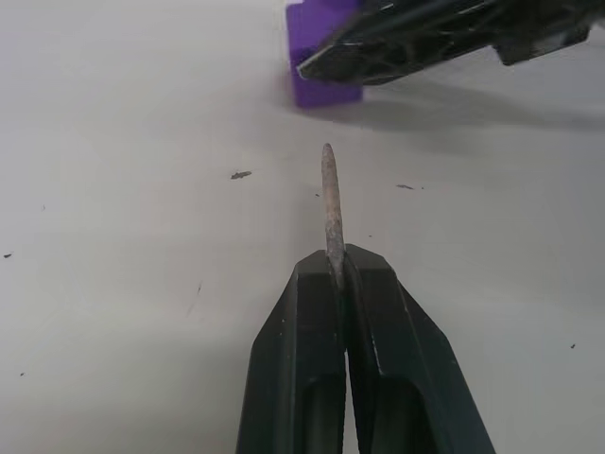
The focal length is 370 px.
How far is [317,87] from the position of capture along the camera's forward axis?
142 mm

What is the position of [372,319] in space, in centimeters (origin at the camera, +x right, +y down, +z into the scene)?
(1.2, 1.6, 6.5)

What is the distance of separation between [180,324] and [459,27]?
120mm

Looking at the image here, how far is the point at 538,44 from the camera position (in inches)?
4.54

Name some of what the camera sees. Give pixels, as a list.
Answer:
- lace (330,202)

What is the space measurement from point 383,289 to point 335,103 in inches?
3.99

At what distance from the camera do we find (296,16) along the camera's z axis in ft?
0.47

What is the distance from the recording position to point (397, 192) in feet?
0.42

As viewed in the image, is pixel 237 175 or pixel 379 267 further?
pixel 237 175

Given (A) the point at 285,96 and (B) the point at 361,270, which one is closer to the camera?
(B) the point at 361,270

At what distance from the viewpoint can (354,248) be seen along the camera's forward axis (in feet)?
0.30

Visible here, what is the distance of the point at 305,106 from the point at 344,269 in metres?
0.09

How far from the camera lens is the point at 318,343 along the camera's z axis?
62mm

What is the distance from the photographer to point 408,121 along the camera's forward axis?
0.15 meters

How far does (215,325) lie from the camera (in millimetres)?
107

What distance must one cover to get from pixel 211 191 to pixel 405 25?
8.2cm

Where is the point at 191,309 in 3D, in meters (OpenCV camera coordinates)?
(-0.033, 0.025, 0.111)
